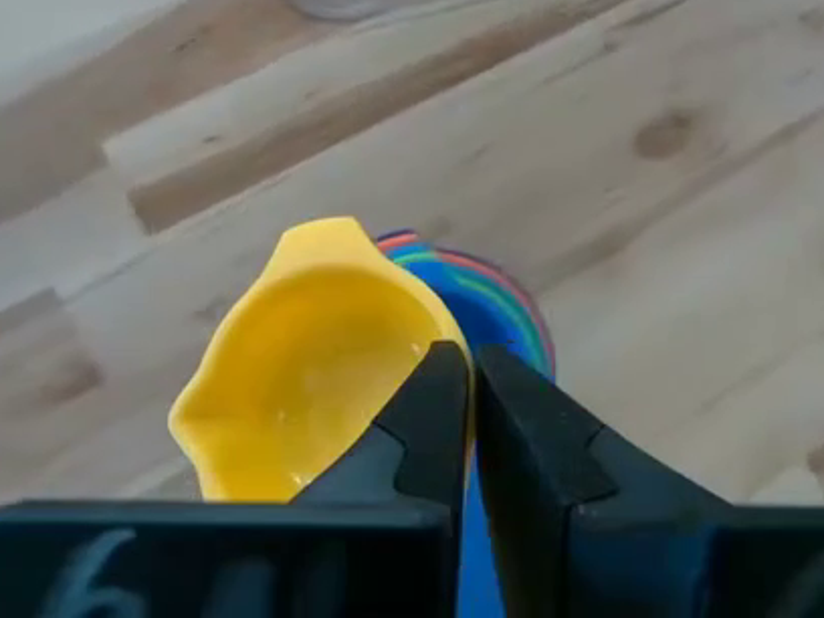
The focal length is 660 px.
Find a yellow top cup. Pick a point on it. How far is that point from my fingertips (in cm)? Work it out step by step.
Where the fingertips would meet: at (475, 374), depth: about 11.0 cm
Yellow top cup: at (326, 334), depth: about 12.8 cm
Ahead = object depth - fingertip depth = 12.8 - 11.0 = 1.8 cm
Right of the fingertips: about -2.7 cm
Down from the fingertips: about -0.5 cm
Distance = sqrt(ahead^2 + right^2 + down^2) = sqrt(1.8^2 + (-2.7)^2 + (-0.5)^2) = 3.3 cm
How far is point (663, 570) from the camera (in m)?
0.04
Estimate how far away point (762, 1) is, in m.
0.32
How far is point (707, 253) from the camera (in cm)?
29.8
